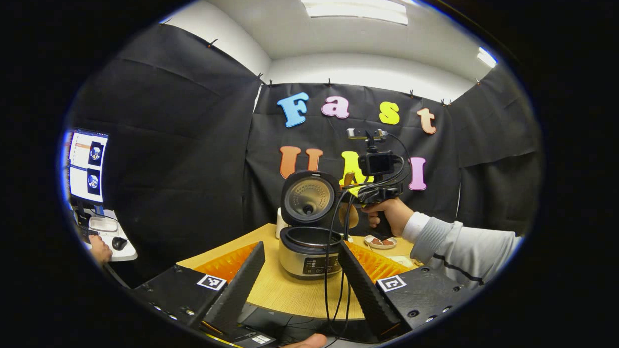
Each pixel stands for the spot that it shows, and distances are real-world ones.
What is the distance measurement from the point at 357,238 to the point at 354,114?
1.053m

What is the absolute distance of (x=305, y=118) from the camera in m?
1.212

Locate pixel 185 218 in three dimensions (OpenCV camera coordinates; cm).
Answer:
(-75.5, 30.2, 71.6)

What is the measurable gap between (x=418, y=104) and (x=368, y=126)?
0.645 m

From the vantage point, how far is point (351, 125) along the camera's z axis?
1.182 metres

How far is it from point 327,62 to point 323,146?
5.337 feet

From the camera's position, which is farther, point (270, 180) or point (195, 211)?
point (270, 180)

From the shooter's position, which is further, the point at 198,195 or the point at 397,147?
the point at 397,147

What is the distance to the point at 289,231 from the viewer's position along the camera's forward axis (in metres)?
0.506

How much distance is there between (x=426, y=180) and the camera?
1024 mm

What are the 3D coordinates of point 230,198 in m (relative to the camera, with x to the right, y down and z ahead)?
(-0.569, 0.196, 1.035)

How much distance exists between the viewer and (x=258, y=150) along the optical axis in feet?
3.844

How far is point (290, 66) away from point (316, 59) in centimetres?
41.9

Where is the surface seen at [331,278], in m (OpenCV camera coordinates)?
(0.073, 0.383, 0.405)

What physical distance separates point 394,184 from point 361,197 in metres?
0.084

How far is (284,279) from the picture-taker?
375 mm

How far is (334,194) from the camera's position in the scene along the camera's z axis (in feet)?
1.984

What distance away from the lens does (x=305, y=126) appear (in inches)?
47.63

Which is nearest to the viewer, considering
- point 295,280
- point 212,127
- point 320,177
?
point 295,280

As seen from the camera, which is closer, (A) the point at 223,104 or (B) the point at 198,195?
(B) the point at 198,195

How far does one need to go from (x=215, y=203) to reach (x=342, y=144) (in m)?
1.043

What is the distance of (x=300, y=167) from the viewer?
3.841ft

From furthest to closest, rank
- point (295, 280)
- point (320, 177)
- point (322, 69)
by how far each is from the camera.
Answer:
point (322, 69)
point (320, 177)
point (295, 280)
